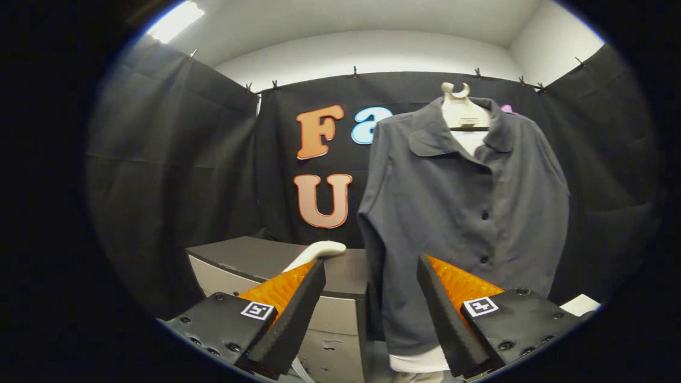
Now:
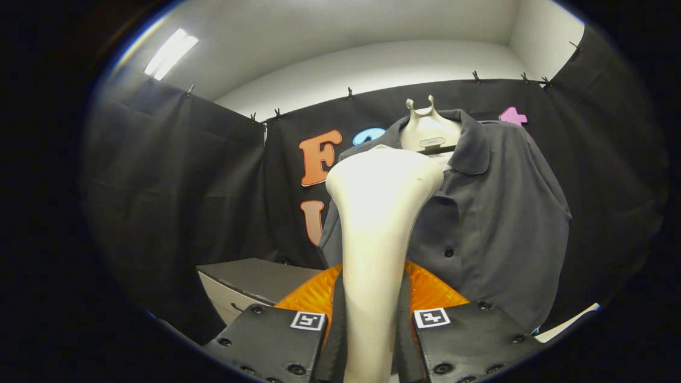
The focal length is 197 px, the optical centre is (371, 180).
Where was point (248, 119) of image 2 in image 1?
[244, 89]
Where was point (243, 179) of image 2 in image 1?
[234, 149]
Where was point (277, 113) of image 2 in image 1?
[274, 85]
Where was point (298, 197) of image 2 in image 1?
[290, 171]
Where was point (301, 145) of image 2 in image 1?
[299, 117]
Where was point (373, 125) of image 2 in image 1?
[376, 104]
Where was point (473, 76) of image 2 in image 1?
[475, 72]
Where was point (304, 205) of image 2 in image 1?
[297, 179]
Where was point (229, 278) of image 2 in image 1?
[229, 262]
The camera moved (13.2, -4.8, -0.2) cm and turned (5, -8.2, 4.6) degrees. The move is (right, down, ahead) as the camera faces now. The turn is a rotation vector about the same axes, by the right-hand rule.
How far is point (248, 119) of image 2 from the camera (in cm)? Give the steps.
Match in image 1: (244, 89)
Lens distortion: too large to triangulate
Estimated depth ~ 112.3 cm
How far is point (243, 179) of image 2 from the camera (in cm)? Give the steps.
Match in image 1: (234, 149)
Lens distortion: too large to triangulate
Estimated depth ~ 100.0 cm
